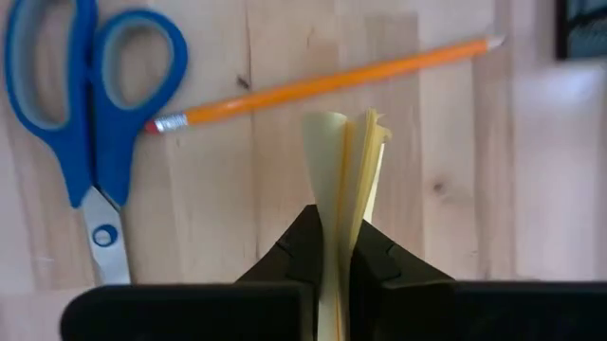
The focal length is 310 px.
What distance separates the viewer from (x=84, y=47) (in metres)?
0.135

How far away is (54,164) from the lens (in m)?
0.146

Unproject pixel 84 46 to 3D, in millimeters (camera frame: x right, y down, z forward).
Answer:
(-96, -54, 135)

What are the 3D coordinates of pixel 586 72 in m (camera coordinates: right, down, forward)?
(0.162, -0.055, 0.173)

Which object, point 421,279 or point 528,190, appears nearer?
point 421,279

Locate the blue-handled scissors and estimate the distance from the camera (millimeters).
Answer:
(90, 123), 139 millimeters

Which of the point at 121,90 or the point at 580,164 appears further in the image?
the point at 580,164

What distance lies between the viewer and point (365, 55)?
0.158 meters

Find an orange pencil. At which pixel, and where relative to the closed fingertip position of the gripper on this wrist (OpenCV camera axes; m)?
(322, 84), offset (0.000, -0.060, 0.045)

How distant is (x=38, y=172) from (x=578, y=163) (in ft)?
0.949

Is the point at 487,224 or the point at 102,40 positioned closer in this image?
the point at 102,40

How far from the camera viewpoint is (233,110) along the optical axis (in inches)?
5.92

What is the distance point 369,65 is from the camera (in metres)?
0.157

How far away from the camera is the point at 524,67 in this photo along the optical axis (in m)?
0.169

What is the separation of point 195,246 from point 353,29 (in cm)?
13.7

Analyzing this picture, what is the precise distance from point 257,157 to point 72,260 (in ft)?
0.344

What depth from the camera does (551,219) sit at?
7.09 inches

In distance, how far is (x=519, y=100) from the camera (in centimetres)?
17.0

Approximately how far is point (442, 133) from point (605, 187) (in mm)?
109
